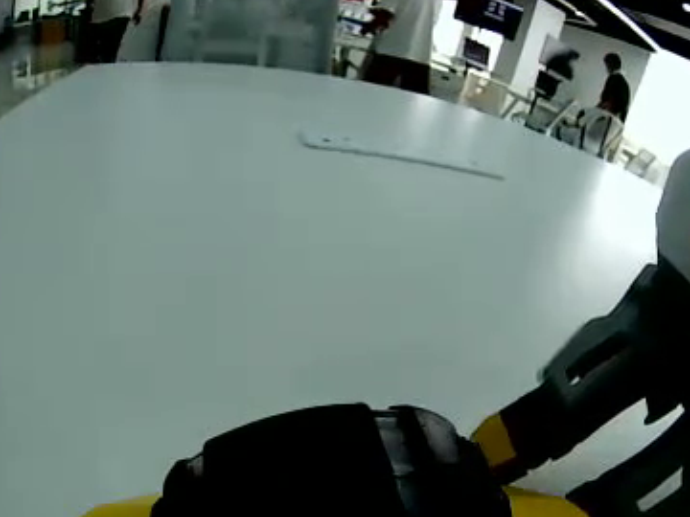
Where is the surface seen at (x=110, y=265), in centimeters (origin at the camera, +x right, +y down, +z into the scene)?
(-13.8, 0.1, 21.2)

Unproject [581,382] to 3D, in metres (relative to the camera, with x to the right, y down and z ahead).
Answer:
(0.090, 0.045, 0.130)

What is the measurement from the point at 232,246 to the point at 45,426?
0.521 feet

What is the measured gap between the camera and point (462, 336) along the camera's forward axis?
9.15 inches

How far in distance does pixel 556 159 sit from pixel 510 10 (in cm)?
291.8

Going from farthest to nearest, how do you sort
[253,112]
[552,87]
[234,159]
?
[552,87] > [253,112] > [234,159]

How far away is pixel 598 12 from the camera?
4.111 metres

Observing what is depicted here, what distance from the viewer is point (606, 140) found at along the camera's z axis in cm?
258.9

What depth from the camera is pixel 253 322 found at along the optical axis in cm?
20.4

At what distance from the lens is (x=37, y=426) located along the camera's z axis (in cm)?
12.2

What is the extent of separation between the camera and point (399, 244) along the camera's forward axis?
301 mm

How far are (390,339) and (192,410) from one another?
110 millimetres

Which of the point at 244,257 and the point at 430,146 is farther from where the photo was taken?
the point at 430,146

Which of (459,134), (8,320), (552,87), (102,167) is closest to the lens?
(8,320)

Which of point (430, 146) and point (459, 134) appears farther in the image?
point (459, 134)

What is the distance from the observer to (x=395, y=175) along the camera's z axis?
41.8 cm

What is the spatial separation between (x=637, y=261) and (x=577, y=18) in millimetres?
6222

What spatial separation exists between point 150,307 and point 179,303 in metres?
0.016

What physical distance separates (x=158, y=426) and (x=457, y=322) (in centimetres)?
17.8

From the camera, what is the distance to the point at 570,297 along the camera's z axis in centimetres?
30.4

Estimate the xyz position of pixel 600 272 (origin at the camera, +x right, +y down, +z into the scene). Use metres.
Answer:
(0.265, 0.010, 0.363)

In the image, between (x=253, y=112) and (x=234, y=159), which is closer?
(x=234, y=159)

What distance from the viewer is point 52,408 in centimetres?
13.2
